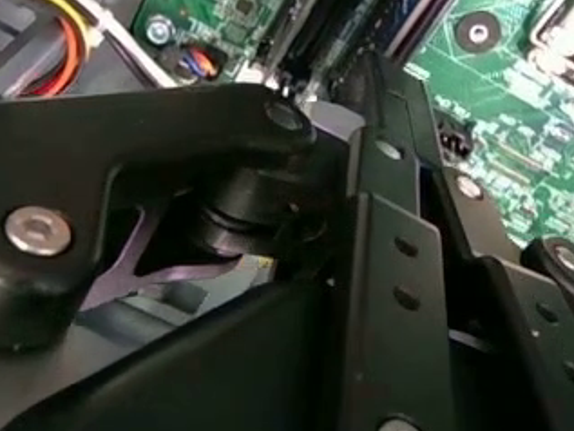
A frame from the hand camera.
how much farther is the spot at pixel (95, 33) compared to the spot at pixel (426, 151)
Tell me briefly.
=> Around 52 mm deeper.
Let me check the distance from the spot at pixel (95, 33) to the spot at pixel (388, 223). Tell me briefly.
=> I'd say 116 mm.
the spot at pixel (28, 272) vs the spot at pixel (200, 263), which is further away
Tell me briefly.
=> The spot at pixel (200, 263), I'd say.
Which has the larger distance to the camera, the spot at pixel (259, 411) or the spot at pixel (225, 194)? Tell me briefly.
=> The more distant is the spot at pixel (225, 194).
Kindly provide the distance between the spot at pixel (426, 151) and the spot at pixel (225, 194). Tell me briefly.
=> Best guess: 41 mm.
Looking at this photo, what's the depth of the spot at pixel (388, 223)? Tell me briefly.
=> Approximately 96 mm.
